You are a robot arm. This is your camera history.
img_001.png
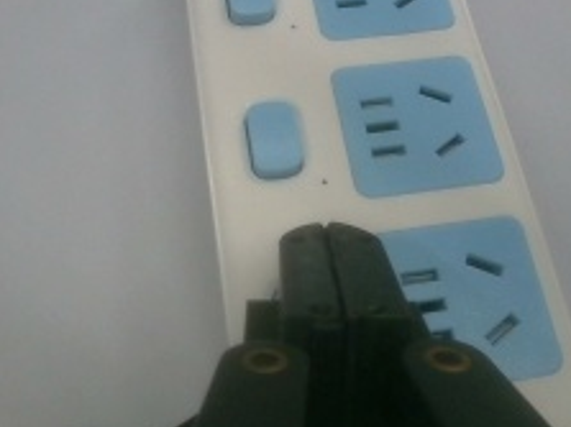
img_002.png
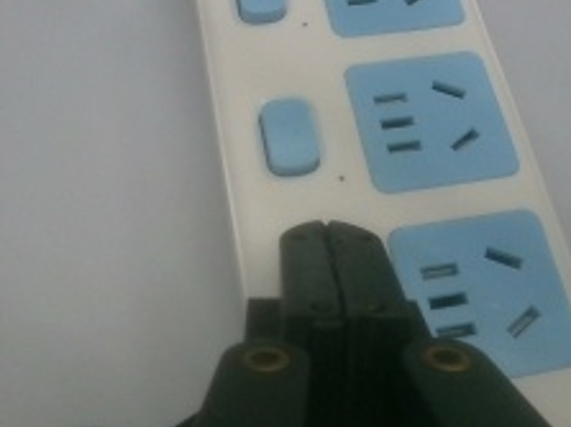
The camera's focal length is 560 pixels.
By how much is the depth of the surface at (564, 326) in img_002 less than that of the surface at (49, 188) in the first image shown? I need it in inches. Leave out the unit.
1.5
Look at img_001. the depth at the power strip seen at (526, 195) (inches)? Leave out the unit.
5.0
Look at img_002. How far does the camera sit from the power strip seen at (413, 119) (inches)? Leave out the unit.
5.2
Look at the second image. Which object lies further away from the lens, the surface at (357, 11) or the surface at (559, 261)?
surface at (357, 11)
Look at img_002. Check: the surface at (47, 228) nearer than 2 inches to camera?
No.
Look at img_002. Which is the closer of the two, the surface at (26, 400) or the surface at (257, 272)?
surface at (257, 272)
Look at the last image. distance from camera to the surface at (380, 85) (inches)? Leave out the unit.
5.3
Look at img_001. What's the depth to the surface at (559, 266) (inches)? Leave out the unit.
6.0
